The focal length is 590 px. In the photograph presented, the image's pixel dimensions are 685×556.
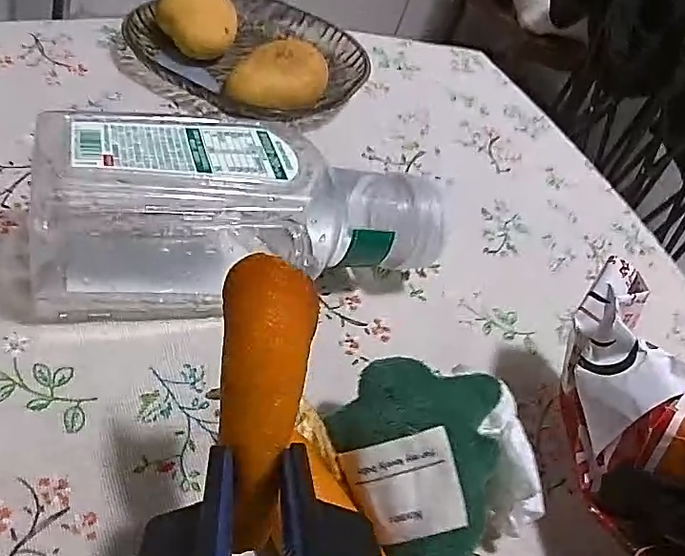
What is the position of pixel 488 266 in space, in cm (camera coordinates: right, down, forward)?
(7.4, -0.6, 29.0)

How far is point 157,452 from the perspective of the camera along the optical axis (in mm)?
167

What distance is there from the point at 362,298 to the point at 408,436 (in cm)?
8.7

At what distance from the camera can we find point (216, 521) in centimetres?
8.8

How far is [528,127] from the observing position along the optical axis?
423mm

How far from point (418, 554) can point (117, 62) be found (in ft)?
0.951

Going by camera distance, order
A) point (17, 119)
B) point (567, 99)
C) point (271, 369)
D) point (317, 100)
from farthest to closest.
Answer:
point (567, 99), point (317, 100), point (17, 119), point (271, 369)

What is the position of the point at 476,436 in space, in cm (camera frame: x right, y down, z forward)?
(4.2, 4.8, 17.4)

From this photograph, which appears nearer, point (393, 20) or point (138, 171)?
point (138, 171)

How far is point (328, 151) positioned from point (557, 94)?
1.164 metres

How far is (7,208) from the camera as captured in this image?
0.681 feet

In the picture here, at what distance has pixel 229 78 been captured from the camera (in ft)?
0.982

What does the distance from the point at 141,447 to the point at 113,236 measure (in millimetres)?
66

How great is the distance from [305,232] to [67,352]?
0.090 metres

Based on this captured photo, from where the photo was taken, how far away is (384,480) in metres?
0.161

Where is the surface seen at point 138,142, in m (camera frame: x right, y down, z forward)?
(-0.063, -0.044, 0.175)

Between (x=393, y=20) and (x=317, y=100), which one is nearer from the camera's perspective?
(x=317, y=100)

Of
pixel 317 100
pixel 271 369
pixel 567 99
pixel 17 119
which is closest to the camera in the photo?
pixel 271 369

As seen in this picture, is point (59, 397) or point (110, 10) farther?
point (110, 10)

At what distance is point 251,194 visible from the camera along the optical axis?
0.183 metres

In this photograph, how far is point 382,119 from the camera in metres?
0.354

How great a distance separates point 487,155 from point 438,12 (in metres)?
1.199

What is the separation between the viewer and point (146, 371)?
0.607 feet
